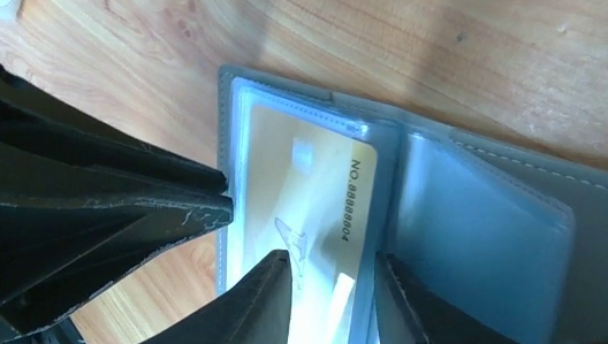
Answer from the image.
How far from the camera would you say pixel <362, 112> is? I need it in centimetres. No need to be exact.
15 centimetres.
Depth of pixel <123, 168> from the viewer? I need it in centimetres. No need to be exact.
16 centimetres.
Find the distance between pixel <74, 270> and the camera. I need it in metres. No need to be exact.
0.17 metres.
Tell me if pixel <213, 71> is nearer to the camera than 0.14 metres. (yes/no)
No.
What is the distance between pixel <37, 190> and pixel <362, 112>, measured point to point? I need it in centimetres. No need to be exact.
9 centimetres.
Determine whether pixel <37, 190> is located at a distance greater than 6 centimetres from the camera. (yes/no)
Yes.
